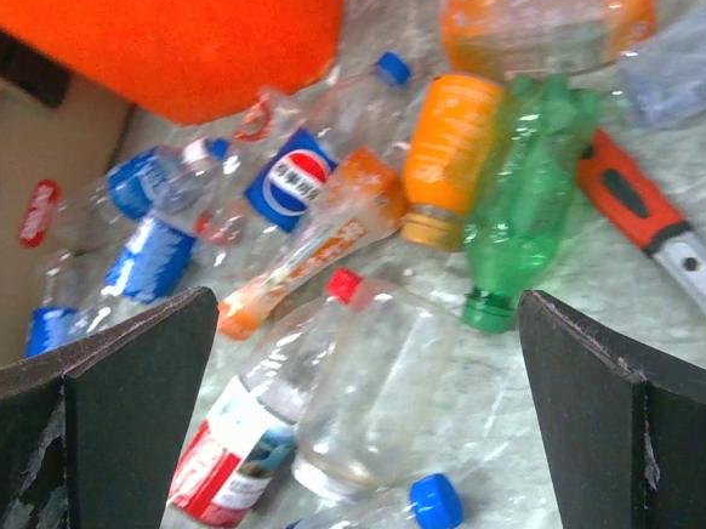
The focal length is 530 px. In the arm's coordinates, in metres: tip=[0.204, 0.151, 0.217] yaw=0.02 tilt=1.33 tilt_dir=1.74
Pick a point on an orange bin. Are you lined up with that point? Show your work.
Orange bin: at (189, 24)
Where the gripper would land if lowered vertically: (556, 391)
Offset right in the image ≈ -0.237 m
Offset up in the image ≈ 0.300 m
Image right, in the arm's axes = (cos(yaw), sin(yaw)) = (cos(0.02), sin(0.02)) = (1.000, 0.020)
Image up, in the arm's axes = (-sin(yaw), cos(yaw)) = (-0.020, 1.000)
Move = offset right × image right + offset up × image up = -0.237 × (1.000, 0.020) + 0.300 × (-0.020, 1.000) = (-0.243, 0.295) m
New position = tip + move = (0.204, 0.151) + (-0.243, 0.295) = (-0.039, 0.446) m
Length of the move = √((-0.243)² + 0.295²) = 0.382 m
Lined up (within 0.02 m)? 0.382 ≥ 0.02, so no
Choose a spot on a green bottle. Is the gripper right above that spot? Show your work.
Green bottle: at (546, 117)
Where the gripper would land if lowered vertically: (556, 391)
Offset right in the image ≈ 0.028 m
Offset up in the image ≈ 0.147 m
Image right, in the arm's axes = (cos(yaw), sin(yaw)) = (cos(0.02), sin(0.02)) = (1.000, 0.020)
Image up, in the arm's axes = (-sin(yaw), cos(yaw)) = (-0.020, 1.000)
Move = offset right × image right + offset up × image up = 0.028 × (1.000, 0.020) + 0.147 × (-0.020, 1.000) = (0.025, 0.148) m
New position = tip + move = (0.204, 0.151) + (0.025, 0.148) = (0.229, 0.299) m
Length of the move = √(0.025² + 0.148²) = 0.150 m
Lined up (within 0.02 m)? 0.150 ≥ 0.02, so no
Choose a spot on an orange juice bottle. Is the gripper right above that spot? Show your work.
Orange juice bottle: at (454, 135)
Where the gripper would land if lowered vertically: (556, 391)
Offset right in the image ≈ -0.031 m
Offset up in the image ≈ 0.156 m
Image right, in the arm's axes = (cos(yaw), sin(yaw)) = (cos(0.02), sin(0.02)) = (1.000, 0.020)
Image up, in the arm's axes = (-sin(yaw), cos(yaw)) = (-0.020, 1.000)
Move = offset right × image right + offset up × image up = -0.031 × (1.000, 0.020) + 0.156 × (-0.020, 1.000) = (-0.034, 0.155) m
New position = tip + move = (0.204, 0.151) + (-0.034, 0.155) = (0.170, 0.306) m
Length of the move = √((-0.034)² + 0.155²) = 0.159 m
Lined up (within 0.02 m)? 0.159 ≥ 0.02, so no
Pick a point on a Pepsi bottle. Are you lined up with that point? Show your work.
Pepsi bottle: at (243, 238)
Where the gripper would land if lowered vertically: (556, 391)
Offset right in the image ≈ -0.221 m
Offset up in the image ≈ 0.127 m
Image right, in the arm's axes = (cos(yaw), sin(yaw)) = (cos(0.02), sin(0.02)) = (1.000, 0.020)
Image up, in the arm's axes = (-sin(yaw), cos(yaw)) = (-0.020, 1.000)
Move = offset right × image right + offset up × image up = -0.221 × (1.000, 0.020) + 0.127 × (-0.020, 1.000) = (-0.224, 0.123) m
New position = tip + move = (0.204, 0.151) + (-0.224, 0.123) = (-0.020, 0.274) m
Length of the move = √((-0.224)² + 0.123²) = 0.256 m
Lined up (within 0.02 m)? 0.256 ≥ 0.02, so no
